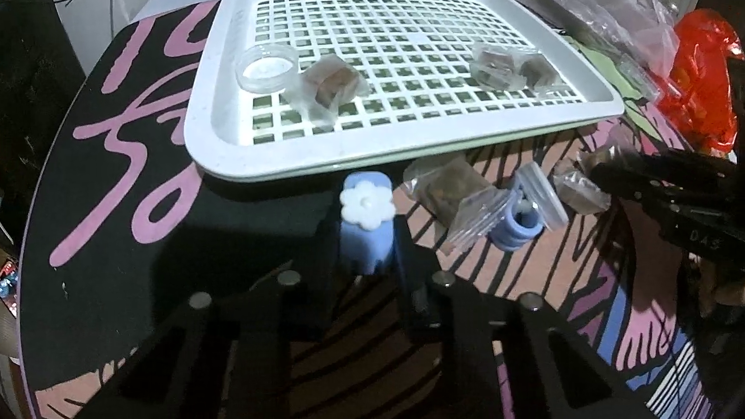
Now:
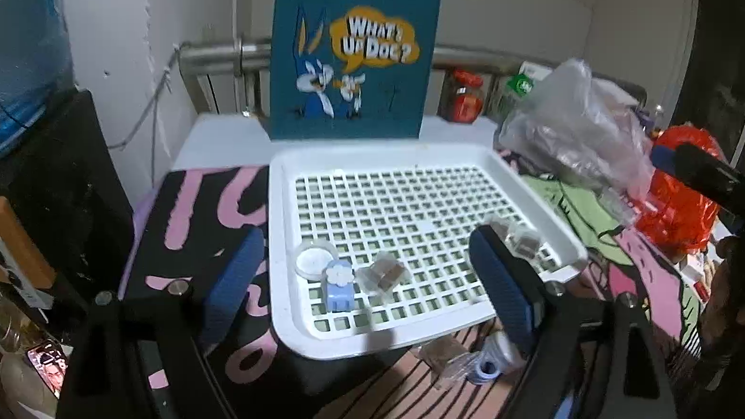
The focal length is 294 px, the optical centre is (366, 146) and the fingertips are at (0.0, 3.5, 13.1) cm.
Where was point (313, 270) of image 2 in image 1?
[263, 77]
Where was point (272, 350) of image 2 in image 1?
[194, 187]
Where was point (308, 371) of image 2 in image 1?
[237, 216]
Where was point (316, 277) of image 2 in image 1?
[266, 88]
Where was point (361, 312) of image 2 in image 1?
[325, 123]
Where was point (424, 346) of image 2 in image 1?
[421, 177]
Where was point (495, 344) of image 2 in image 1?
[533, 178]
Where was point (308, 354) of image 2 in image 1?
[224, 170]
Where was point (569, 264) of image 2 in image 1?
[598, 102]
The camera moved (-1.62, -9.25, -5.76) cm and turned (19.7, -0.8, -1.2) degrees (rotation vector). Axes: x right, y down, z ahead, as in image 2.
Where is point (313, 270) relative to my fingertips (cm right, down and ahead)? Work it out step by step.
Same point in image 1: (263, 77)
Lens distortion: too large to triangulate
Depth by eye ≈ 23.8 cm
Right of the camera ≈ -4.6 cm
Down from the camera ≈ 10.9 cm
From the fingertips = (right, down, depth) − fingertips = (-4.6, 10.9, 23.8) − (0.0, 3.5, 13.1) = (-4.6, 7.4, 10.7) cm
If I closed now, would that point be between the fingertips? no
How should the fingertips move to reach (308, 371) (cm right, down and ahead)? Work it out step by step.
Same point in image 1: (237, 216)
Lens distortion: too large to triangulate
Depth by eye ≈ 16.7 cm
Right of the camera ≈ -4.3 cm
Down from the camera ≈ 16.6 cm
From the fingertips = (right, down, depth) − fingertips = (-4.3, 16.6, 16.7) − (0.0, 3.5, 13.1) = (-4.3, 13.1, 3.6) cm
If I closed now, would that point be between the fingertips? no
